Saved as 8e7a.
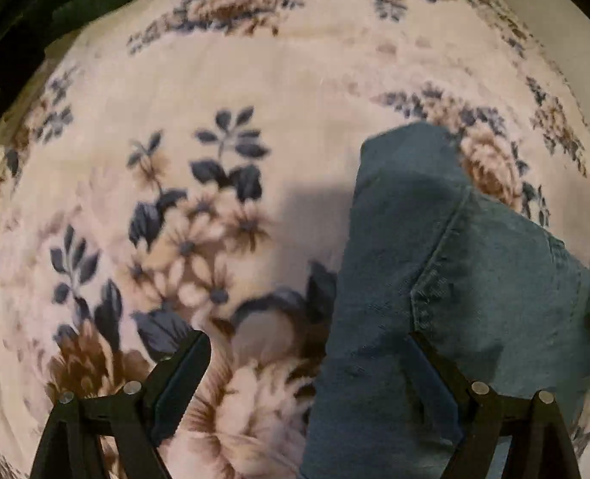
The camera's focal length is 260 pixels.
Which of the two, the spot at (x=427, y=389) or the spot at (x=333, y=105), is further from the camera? Of the spot at (x=427, y=389) and the spot at (x=333, y=105), the camera is farther from the spot at (x=333, y=105).
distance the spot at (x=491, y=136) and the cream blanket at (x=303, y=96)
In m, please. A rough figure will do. The real-world distance between the spot at (x=491, y=136) and the cream blanket at (x=303, y=96) is approximately 0.20 metres.
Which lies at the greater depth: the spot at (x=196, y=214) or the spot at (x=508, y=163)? Measured from the camera, the farther of the spot at (x=196, y=214) and the spot at (x=508, y=163) is the spot at (x=508, y=163).
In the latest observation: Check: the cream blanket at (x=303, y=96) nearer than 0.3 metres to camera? Yes
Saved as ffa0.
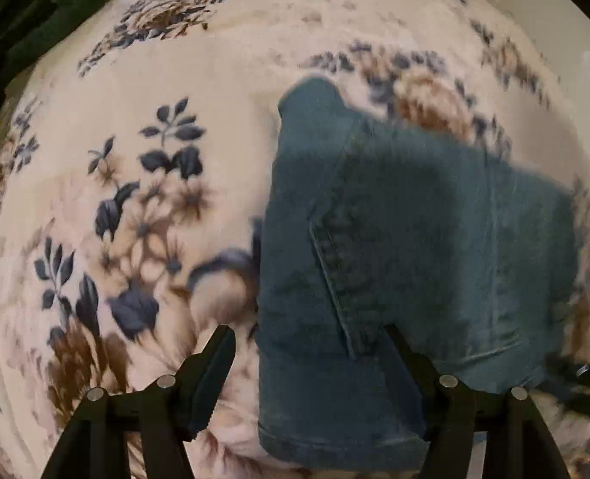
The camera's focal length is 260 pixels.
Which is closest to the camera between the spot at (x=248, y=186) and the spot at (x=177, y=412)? Of the spot at (x=248, y=186) and the spot at (x=177, y=412), nearest the camera position is the spot at (x=177, y=412).
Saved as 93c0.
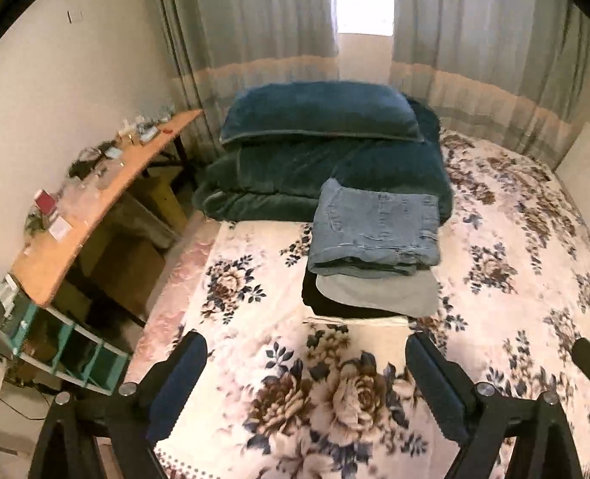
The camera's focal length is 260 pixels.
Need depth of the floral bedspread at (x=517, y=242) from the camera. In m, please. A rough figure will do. Along the camera's viewing axis, the floral bedspread at (x=517, y=242) is 0.64 metres out.
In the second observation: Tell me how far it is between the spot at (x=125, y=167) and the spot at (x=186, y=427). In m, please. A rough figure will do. Measured point to point, the spot at (x=125, y=167) and the spot at (x=186, y=427) are 0.20 metres apart.
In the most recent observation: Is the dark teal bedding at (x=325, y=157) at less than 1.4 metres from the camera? Yes
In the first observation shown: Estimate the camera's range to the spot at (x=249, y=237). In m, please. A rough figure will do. The distance from the camera to the spot at (x=249, y=237) comes out to 0.17 metres.
